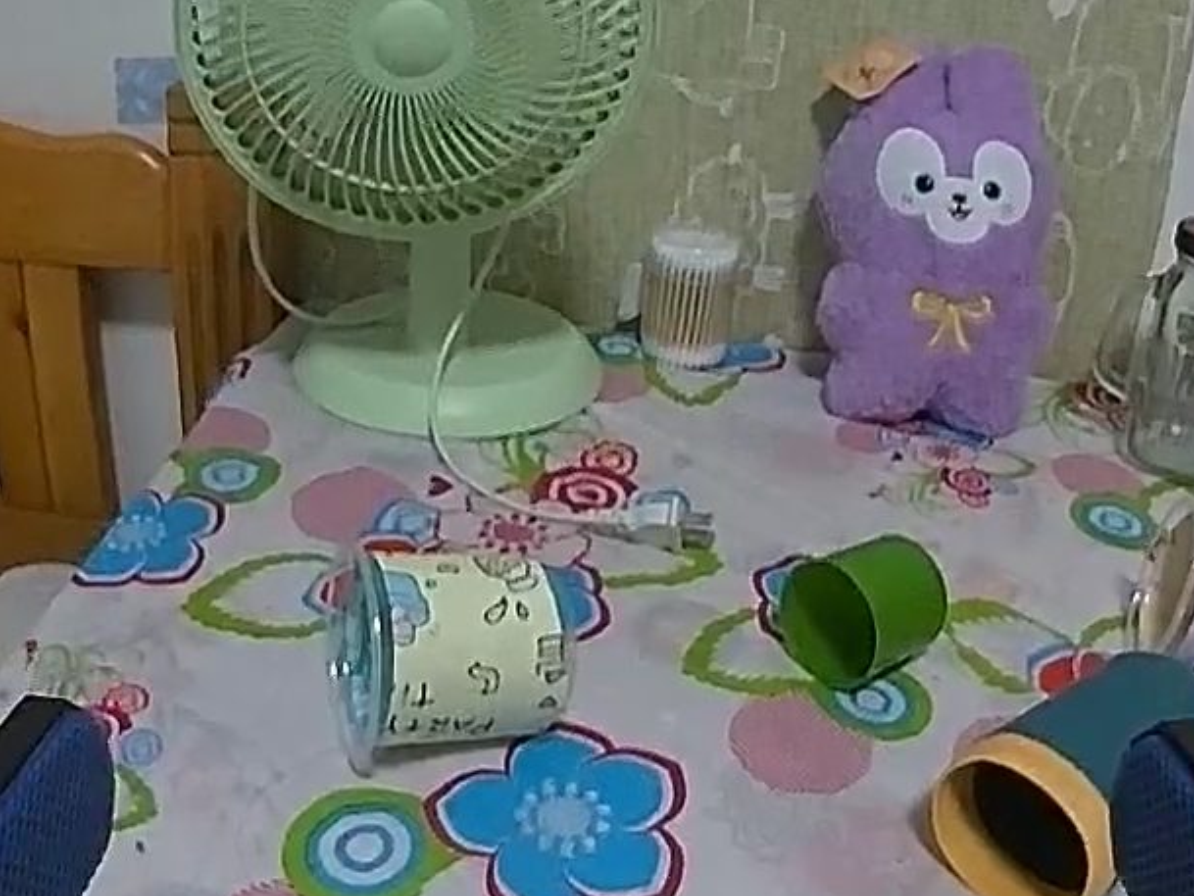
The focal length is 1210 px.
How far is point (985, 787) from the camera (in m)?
0.37
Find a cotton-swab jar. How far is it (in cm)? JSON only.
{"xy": [691, 293], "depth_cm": 71.2}
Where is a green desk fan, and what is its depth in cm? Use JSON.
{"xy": [420, 93], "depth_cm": 50.7}
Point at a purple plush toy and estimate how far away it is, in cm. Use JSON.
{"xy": [936, 240], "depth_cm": 64.3}
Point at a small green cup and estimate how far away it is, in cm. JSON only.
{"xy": [865, 606], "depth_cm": 47.4}
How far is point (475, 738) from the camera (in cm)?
39.7
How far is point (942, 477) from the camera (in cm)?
62.2
